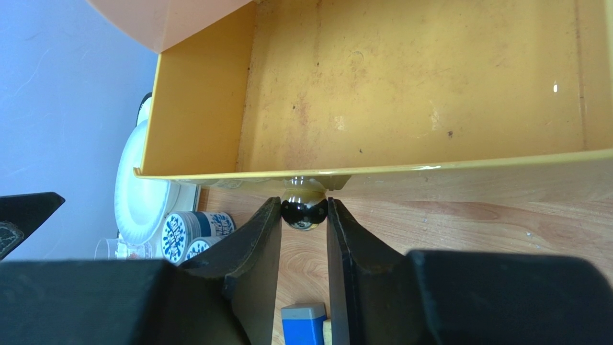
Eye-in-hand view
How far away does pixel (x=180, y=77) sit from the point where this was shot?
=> That's 21.1 centimeters.
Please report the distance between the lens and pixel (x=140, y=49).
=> 62.5 centimeters or so.
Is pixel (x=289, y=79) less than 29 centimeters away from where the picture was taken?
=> Yes
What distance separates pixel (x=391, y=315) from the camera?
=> Its depth is about 4.5 centimeters.
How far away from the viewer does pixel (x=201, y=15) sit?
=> Its depth is about 16.5 centimeters.
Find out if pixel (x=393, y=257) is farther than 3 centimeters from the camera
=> Yes
